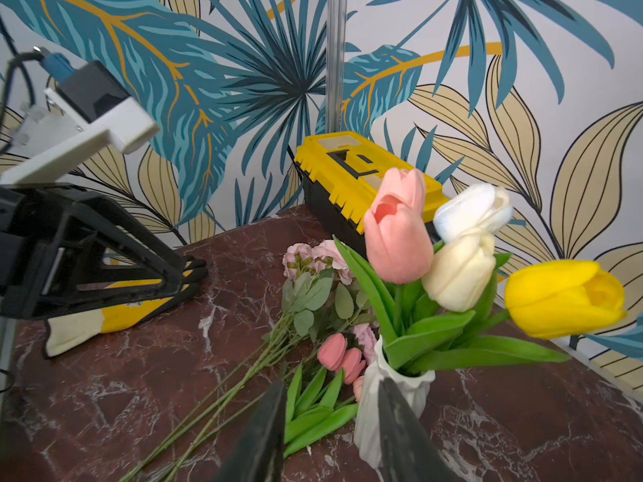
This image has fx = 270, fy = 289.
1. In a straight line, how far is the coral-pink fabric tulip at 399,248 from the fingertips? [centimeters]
6.5cm
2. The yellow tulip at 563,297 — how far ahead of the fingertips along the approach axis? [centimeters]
3.4cm
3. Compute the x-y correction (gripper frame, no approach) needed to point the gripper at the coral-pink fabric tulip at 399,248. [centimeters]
3.2cm to the right, then 2.6cm up
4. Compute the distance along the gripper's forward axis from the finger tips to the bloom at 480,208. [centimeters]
8.2cm
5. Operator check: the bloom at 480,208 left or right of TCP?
Right
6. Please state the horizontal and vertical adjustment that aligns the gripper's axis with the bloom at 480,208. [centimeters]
8.3cm to the right, then 3.3cm up
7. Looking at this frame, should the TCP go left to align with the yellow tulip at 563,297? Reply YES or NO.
NO
